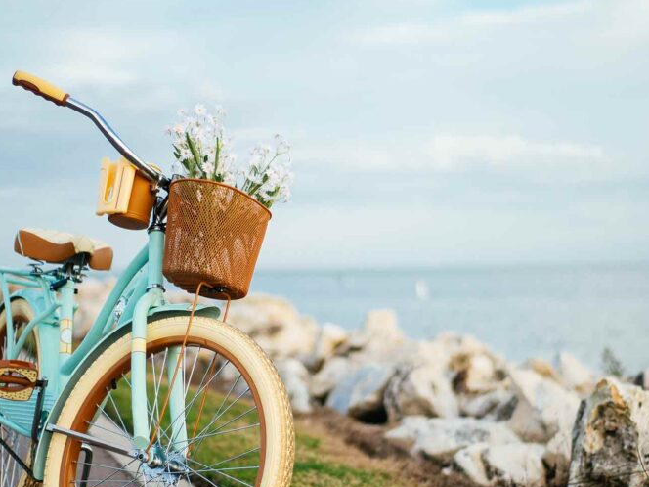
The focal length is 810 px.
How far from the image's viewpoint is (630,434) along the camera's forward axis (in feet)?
14.8

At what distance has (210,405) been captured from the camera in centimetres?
807

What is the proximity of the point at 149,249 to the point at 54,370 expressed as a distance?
2.94ft

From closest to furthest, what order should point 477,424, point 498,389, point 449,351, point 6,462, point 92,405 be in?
point 92,405, point 6,462, point 477,424, point 498,389, point 449,351

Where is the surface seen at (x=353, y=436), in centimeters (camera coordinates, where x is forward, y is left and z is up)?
(833, -30, -201)

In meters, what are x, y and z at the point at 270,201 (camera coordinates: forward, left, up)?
(3.31, 0.22, 0.17)

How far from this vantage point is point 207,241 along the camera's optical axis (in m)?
3.02

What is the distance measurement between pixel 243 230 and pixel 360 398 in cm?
728

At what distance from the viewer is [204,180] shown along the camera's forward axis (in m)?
3.02

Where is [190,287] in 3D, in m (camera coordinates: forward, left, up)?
(3.18, 0.53, -0.17)

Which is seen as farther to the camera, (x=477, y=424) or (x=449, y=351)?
(x=449, y=351)

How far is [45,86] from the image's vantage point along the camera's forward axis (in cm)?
344

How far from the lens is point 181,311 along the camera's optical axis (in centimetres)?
325

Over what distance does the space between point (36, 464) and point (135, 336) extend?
2.72 ft

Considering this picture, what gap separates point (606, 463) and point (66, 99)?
11.4 ft

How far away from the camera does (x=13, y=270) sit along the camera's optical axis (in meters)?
4.18

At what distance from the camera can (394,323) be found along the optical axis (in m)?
16.6

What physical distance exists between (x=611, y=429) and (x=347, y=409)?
584 cm

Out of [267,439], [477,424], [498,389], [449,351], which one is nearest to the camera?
[267,439]

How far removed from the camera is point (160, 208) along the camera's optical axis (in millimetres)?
3388

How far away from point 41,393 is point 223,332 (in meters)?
1.15

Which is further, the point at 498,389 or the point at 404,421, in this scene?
the point at 498,389

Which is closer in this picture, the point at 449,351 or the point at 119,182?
the point at 119,182
